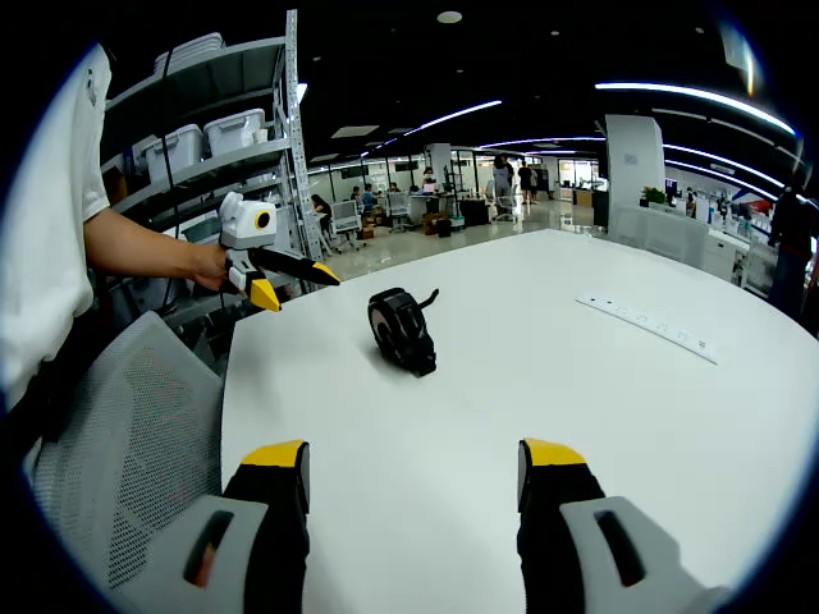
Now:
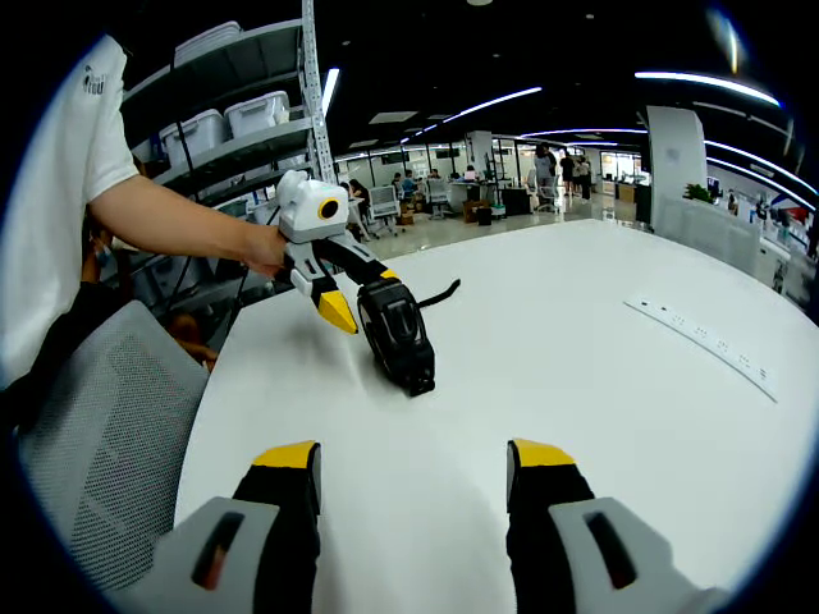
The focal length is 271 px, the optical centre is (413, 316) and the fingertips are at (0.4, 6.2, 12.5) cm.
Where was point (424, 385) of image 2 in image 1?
[429, 366]
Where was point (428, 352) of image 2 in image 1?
[429, 342]
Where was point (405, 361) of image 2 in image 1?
[412, 349]
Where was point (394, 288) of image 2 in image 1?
[402, 295]
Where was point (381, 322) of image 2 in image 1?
[395, 321]
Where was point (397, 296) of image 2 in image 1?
[405, 301]
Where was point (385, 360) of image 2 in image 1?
[397, 350]
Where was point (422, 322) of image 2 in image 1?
[424, 319]
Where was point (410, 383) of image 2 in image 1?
[418, 366]
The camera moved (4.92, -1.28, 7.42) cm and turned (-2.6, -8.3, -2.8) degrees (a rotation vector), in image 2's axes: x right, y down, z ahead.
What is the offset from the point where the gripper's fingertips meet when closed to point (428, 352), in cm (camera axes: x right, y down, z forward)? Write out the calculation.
Match in image 1: (429, 342)
Lens distortion: small
Corrected for the turn = (429, 342) rotated by (2.6, 8.3, 2.8) degrees = (468, 332)
Disparity in x = 468 - 428 = 40 px
Pixels from centre = 468 - 413 = 55 px
Depth = (focal length * move right - pixels from centre * move ahead) / disparity = (271 * 4.92 - 55 * 7.42) / 40 = (1333.32 - 408.1) / 40 = 925.22 / 40 = 23.1 cm
Right of the camera = (x - centre x) * depth / focal length = (428 - 413) * 23.1 / 271 = 1.3 cm
Down from the camera = (y - centre y) * depth / focal length = (352 - 316) * 23.1 / 271 = 3.1 cm
Offset = (right, down, depth) - fingertips = (1.3, 3.1, 23.1) - (0.4, 6.2, 12.5) = (0.9, -3.1, 10.6) cm
Between the fingers? no
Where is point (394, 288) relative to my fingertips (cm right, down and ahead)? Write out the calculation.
Match in image 1: (402, 295)
Lens distortion: small
Corrected for the turn = (402, 295) rotated by (2.6, 8.3, 2.8) degrees = (443, 283)
Disparity in x = 443 - 394 = 49 px
Pixels from centre = 443 - 413 = 30 px
Depth = (focal length * move right - pixels from centre * move ahead) / disparity = (271 * 4.92 - 30 * 7.42) / 49 = (1333.32 - 222.6) / 49 = 1110.72 / 49 = 22.7 cm
Right of the camera = (x - centre x) * depth / focal length = (394 - 413) * 22.7 / 271 = -1.6 cm
Down from the camera = (y - centre y) * depth / focal length = (288 - 316) * 22.7 / 271 = -2.3 cm
Offset = (right, down, depth) - fingertips = (-1.6, -2.3, 22.7) - (0.4, 6.2, 12.5) = (-2.0, -8.5, 10.2) cm
Between the fingers? no
